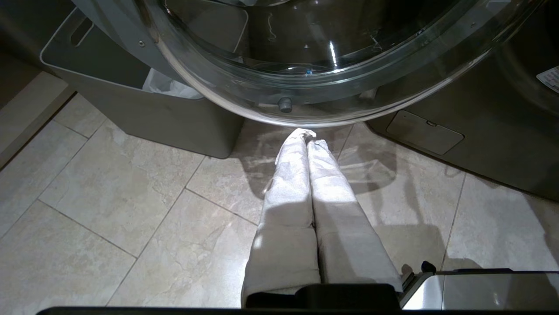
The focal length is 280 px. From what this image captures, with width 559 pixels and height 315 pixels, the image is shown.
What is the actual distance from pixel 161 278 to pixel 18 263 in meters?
0.381

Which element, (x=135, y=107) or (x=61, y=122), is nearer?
(x=135, y=107)

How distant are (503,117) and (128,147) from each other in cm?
94.4

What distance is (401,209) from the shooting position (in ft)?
2.429

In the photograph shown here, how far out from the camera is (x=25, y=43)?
0.753m

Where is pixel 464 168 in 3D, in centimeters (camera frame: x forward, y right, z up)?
(78.8, 51.5, -2.4)

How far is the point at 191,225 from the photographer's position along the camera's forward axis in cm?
73.5

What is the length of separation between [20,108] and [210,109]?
28.33 inches

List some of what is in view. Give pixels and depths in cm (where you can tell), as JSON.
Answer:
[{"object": "solid grey bin", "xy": [153, 114], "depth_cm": 65.1}, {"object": "tiled floor", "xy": [109, 210], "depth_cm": 75.9}, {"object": "white plastic bag", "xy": [168, 88]}]

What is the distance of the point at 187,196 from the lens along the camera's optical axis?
76.6 cm

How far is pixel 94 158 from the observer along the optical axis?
2.703 ft

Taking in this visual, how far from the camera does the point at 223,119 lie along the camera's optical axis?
2.198ft

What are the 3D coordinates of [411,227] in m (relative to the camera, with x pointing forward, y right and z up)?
(0.723, 0.337, -0.173)

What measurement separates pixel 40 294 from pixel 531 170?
1221 mm

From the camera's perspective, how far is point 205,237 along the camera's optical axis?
2.366ft

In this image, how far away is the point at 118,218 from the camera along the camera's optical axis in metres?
0.750
